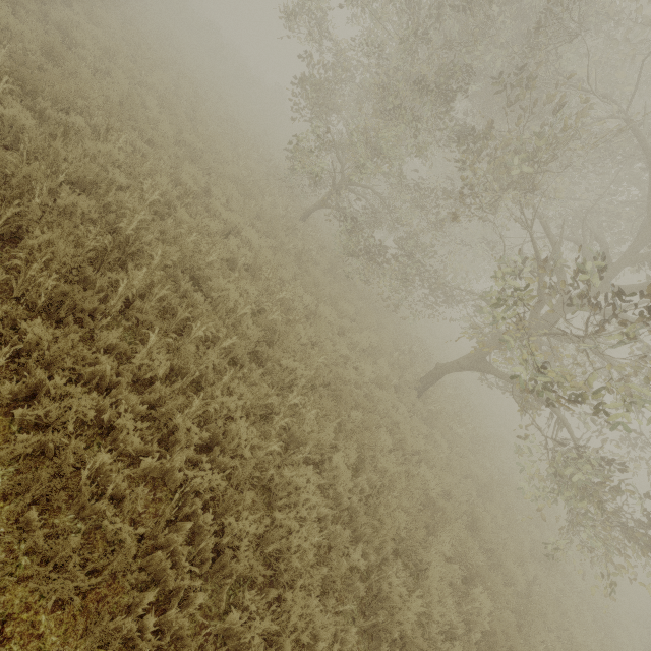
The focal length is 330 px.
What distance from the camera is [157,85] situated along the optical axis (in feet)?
37.1

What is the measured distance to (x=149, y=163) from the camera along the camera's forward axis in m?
7.04

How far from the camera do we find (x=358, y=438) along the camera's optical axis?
21.2 ft

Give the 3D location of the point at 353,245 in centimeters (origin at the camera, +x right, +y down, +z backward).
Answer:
(102, -290, -1184)

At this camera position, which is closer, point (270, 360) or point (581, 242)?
point (270, 360)

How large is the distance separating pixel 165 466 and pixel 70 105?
27.7 feet

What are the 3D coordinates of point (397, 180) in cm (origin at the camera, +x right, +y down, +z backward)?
(252, -509, -1144)

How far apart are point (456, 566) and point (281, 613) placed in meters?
4.52

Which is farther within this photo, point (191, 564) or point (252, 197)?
point (252, 197)

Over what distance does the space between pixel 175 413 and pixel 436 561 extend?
17.1ft

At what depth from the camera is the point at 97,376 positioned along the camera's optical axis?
11.9 feet

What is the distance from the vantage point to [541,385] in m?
5.04

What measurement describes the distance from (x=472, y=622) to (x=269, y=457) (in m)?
4.81

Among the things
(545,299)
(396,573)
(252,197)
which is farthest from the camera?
(252,197)

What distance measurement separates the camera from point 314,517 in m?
4.96

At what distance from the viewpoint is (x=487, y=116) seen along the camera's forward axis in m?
10.7

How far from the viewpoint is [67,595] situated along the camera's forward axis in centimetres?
246

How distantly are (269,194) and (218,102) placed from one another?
9.54 m

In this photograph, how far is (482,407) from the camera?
15.9 m

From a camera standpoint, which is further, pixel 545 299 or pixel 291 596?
pixel 545 299

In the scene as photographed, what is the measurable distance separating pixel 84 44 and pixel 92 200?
789cm

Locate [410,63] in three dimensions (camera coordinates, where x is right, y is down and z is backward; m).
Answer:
(2.45, -7.56, -9.39)

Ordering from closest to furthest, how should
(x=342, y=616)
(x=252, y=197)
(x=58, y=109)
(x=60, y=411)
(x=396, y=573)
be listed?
(x=60, y=411)
(x=342, y=616)
(x=396, y=573)
(x=58, y=109)
(x=252, y=197)
